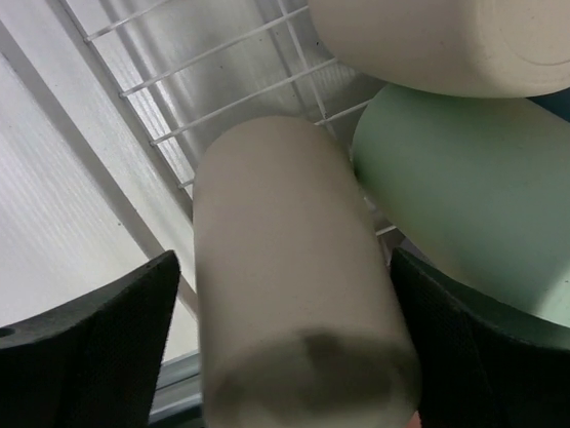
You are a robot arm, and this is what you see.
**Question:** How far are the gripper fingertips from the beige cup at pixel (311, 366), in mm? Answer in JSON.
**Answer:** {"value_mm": 57}

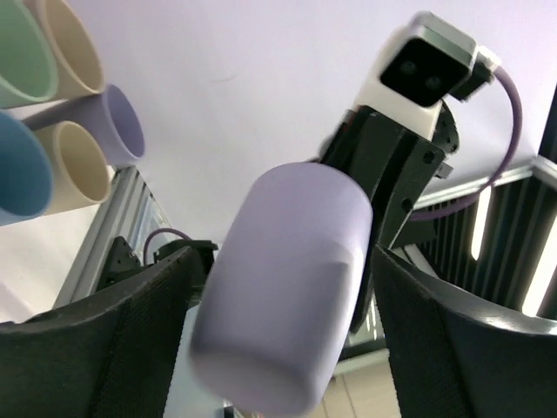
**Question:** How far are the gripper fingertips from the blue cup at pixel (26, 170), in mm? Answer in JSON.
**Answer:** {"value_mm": 223}

